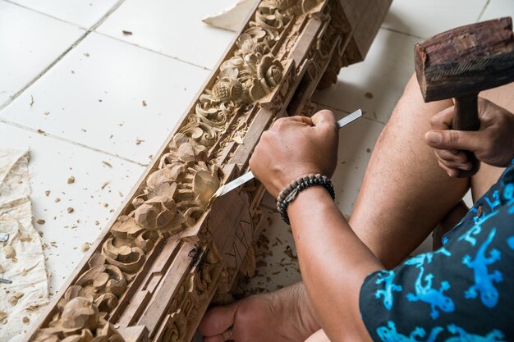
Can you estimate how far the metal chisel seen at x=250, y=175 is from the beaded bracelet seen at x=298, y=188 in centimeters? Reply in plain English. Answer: Around 16.9 cm.
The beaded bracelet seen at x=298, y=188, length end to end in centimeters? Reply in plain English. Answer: 6.6 cm.
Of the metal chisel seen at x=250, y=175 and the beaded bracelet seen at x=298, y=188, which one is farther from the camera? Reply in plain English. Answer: The metal chisel lies farther out.
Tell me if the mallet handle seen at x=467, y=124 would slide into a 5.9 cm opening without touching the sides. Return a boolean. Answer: True
